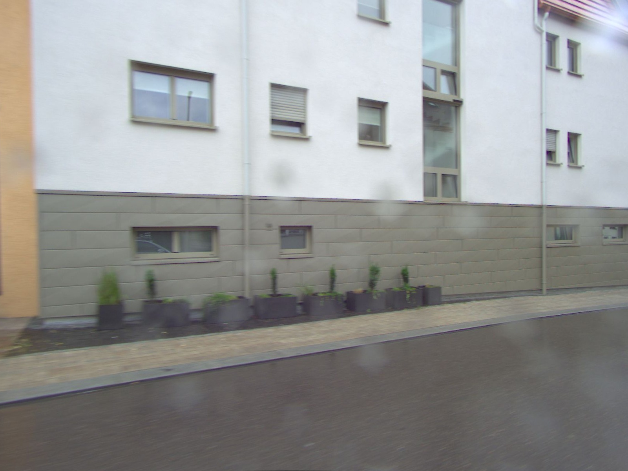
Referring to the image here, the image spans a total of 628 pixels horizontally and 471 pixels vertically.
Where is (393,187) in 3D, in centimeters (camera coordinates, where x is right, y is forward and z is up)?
(192, 955, 114)

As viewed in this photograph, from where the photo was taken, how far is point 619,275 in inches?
571

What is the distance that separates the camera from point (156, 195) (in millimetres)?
6938

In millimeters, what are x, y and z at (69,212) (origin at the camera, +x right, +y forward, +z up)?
(-4104, 6263, 369)

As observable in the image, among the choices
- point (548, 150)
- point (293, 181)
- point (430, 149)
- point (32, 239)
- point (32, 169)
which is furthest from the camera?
point (548, 150)

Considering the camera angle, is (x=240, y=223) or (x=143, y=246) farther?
(x=240, y=223)

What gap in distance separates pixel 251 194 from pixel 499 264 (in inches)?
302

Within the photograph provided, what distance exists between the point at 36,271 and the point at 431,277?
862cm

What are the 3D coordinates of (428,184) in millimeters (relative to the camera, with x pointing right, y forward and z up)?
(3659, 12721, 1573)

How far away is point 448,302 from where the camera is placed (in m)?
9.33

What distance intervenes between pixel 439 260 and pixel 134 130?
7753mm

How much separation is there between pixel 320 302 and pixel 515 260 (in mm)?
6940

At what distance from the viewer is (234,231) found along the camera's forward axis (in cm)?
765

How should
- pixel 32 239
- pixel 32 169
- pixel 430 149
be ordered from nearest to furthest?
pixel 32 169, pixel 32 239, pixel 430 149

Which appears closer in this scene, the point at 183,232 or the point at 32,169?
the point at 32,169

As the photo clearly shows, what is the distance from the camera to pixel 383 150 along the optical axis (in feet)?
30.9

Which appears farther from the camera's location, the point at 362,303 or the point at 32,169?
the point at 362,303

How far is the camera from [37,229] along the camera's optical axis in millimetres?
6074

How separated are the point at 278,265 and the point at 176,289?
2.10m

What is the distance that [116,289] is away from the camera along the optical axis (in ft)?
21.1

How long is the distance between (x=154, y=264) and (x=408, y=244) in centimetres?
599

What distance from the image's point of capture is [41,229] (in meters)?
6.09

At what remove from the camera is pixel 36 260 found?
6038mm
